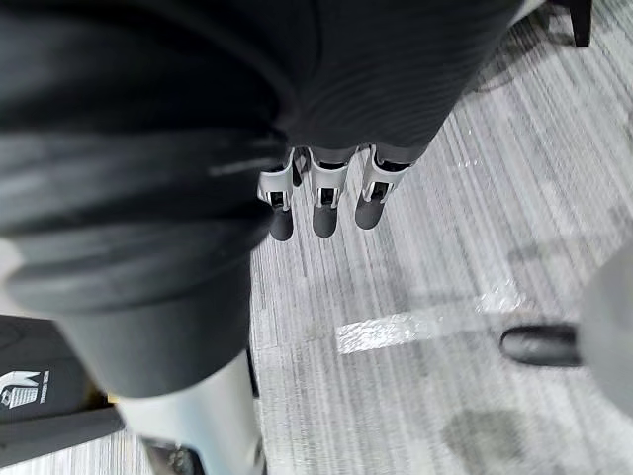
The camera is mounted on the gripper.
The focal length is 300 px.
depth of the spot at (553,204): 515 millimeters
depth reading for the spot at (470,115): 614 millimeters
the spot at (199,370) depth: 60 millimeters
